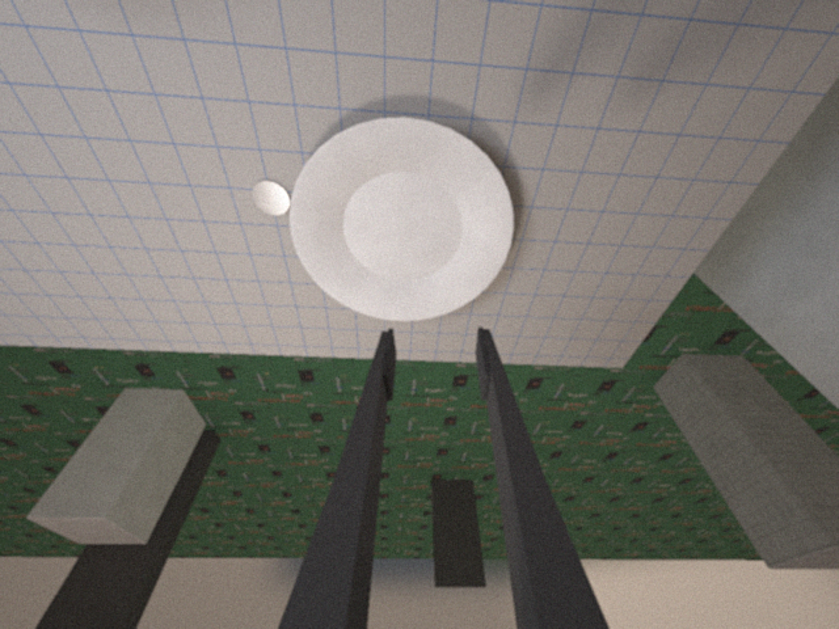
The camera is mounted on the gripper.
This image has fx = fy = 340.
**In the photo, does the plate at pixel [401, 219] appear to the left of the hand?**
Yep.

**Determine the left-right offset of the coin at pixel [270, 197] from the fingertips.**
0.117 meters to the left, roughly.

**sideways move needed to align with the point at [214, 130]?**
Close to 0.141 meters to the left.

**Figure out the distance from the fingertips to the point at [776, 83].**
That's about 0.263 meters.

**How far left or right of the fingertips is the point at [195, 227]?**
Should be 0.183 meters to the left.

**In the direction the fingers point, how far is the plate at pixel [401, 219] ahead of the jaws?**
0.136 meters in the pointing direction.

